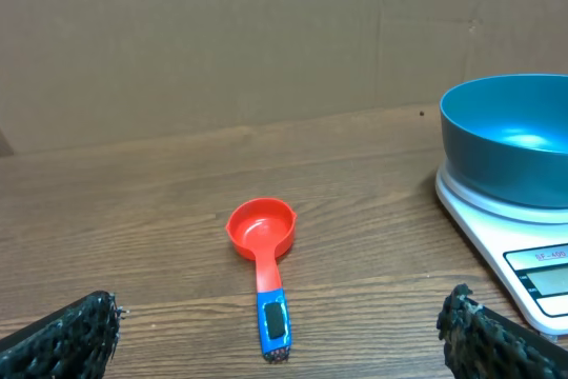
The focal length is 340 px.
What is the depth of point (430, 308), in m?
0.258
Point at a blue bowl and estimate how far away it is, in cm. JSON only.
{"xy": [531, 122], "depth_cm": 35.7}
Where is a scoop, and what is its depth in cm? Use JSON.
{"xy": [260, 225], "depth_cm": 34.0}
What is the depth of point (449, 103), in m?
0.336
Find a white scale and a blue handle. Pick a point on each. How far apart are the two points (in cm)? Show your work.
White scale: pixel (548, 247), depth ≈ 26.5 cm
Blue handle: pixel (272, 303), depth ≈ 25.8 cm
Gap across the image ≈ 22.0 cm
Depth gap = 26.5 - 25.8 = 0.7 cm
Total distance = sqrt(gap across the image^2 + depth gap^2) = sqrt(22.0^2 + 0.7^2) = 22.0 cm
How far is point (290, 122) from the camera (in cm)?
58.2
